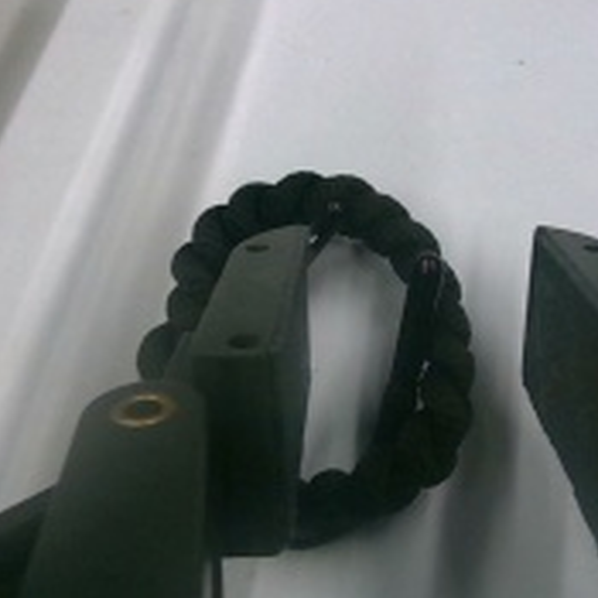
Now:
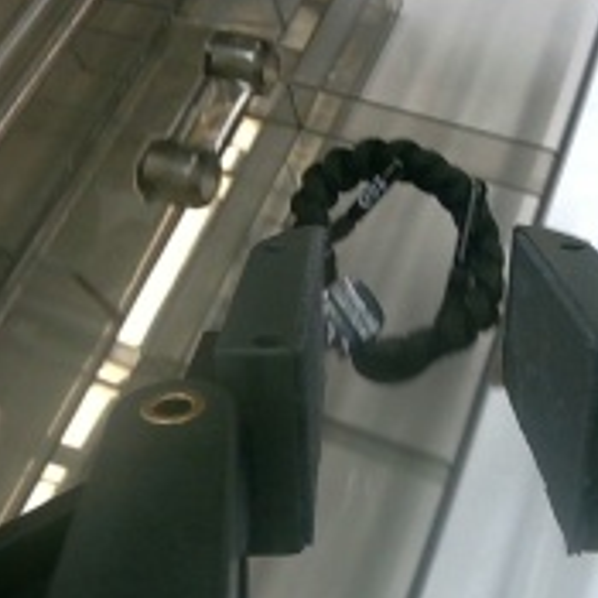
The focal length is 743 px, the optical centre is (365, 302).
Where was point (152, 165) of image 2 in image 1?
out of view
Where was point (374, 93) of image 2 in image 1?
out of view
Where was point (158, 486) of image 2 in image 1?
on the gripper
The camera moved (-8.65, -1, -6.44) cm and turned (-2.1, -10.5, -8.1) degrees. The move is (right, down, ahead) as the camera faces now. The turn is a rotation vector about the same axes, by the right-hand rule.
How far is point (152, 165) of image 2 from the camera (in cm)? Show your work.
Same point in image 1: out of view, so can't triangulate
Estimated depth ≈ 12.6 cm
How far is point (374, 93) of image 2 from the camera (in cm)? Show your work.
Same point in image 1: out of view, so can't triangulate
Estimated depth ≈ 23.9 cm
